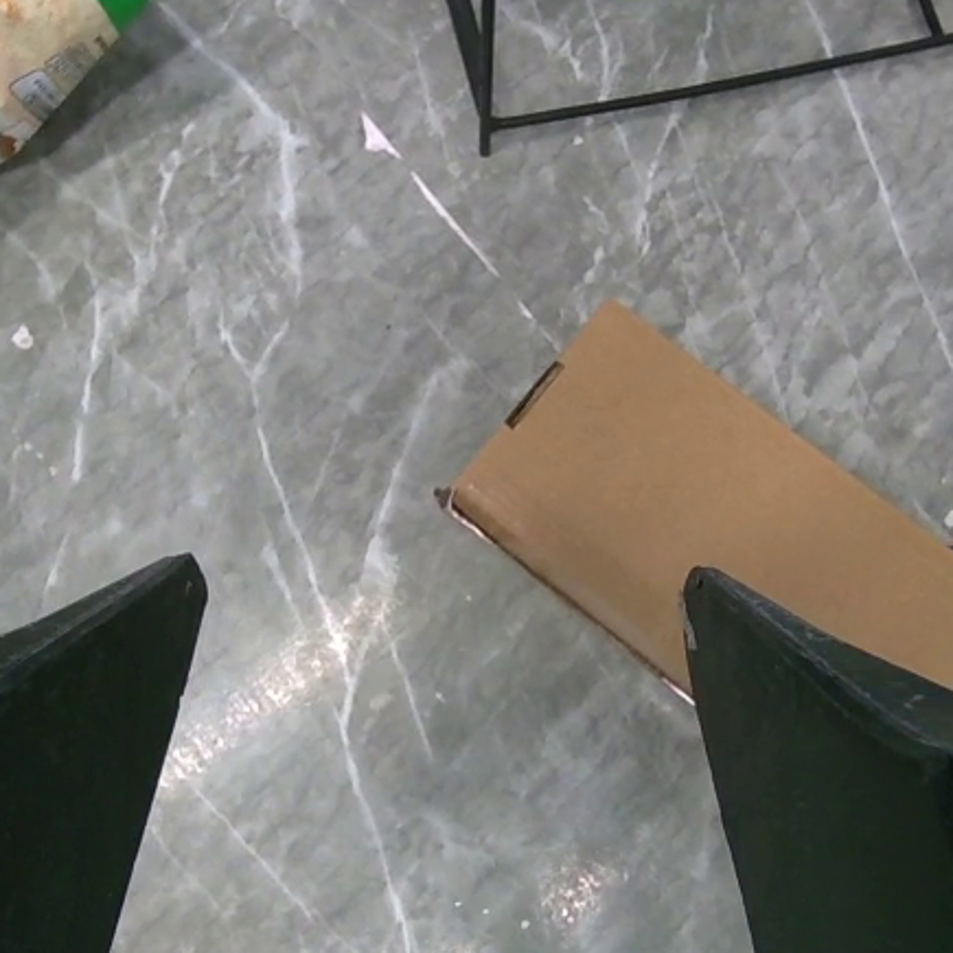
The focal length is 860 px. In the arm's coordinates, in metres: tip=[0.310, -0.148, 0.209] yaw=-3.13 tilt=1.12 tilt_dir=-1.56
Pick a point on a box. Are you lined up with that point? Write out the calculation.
Box: at (634, 474)
Spot straight below the gripper: (464, 644)
Offset right in the picture ≈ 0.060 m
Offset up in the picture ≈ 0.056 m
Picture right, in the arm's axes = (cos(yaw), sin(yaw)) = (cos(-3.13), sin(-3.13)) = (-1.000, -0.012)
Picture up, in the arm's axes = (-sin(yaw), cos(yaw)) = (0.012, -1.000)
Move = offset right · picture right + offset up · picture up = 0.060 · (-1.000, -0.012) + 0.056 · (0.012, -1.000) = (-0.059, -0.057) m
New position = tip + move = (0.310, -0.148) + (-0.059, -0.057) = (0.251, -0.205) m
Distance to move = √((-0.059)² + (-0.057)²) = 0.082 m
Lined up (within 0.02 m)? 0.082 ≥ 0.02, so no
